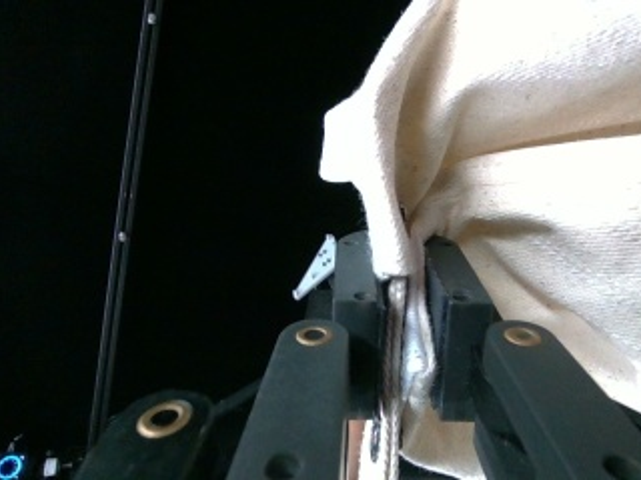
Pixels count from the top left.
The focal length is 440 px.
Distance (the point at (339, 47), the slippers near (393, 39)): slippers not visible
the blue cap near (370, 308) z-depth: not in this picture
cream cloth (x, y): (573, 171)
